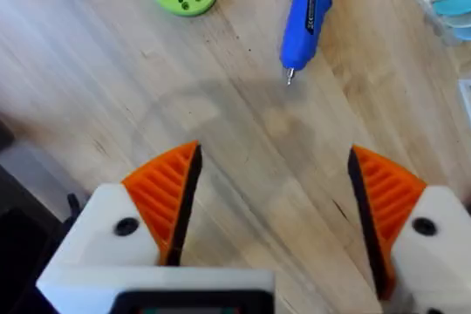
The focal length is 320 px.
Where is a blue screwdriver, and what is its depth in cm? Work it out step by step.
Position in the image: (295, 44)
Edges: (285, 36), (317, 44)
Apparent size = sqrt((317 - 285)**2 + (44 - 36)**2) = 33 px
Actual size ~ 4.4 cm
Depth = focal length * actual size / apparent size = 320 * 4.4 / 33 = 42.7 cm
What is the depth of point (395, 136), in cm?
53.3
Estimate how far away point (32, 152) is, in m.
0.42
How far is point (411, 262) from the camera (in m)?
0.13
